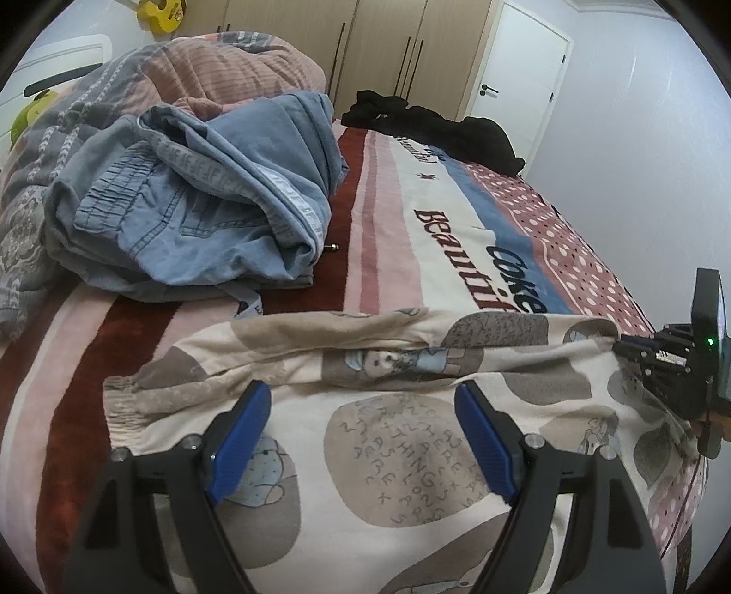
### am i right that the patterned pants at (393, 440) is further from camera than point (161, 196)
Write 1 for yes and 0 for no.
0

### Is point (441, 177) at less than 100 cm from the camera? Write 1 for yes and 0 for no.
1

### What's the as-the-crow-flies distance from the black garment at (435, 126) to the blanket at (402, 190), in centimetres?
59.2 cm

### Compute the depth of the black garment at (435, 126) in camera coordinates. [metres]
0.848 m

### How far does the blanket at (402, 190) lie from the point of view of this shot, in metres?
0.470 m

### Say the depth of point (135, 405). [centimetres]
10.4 cm

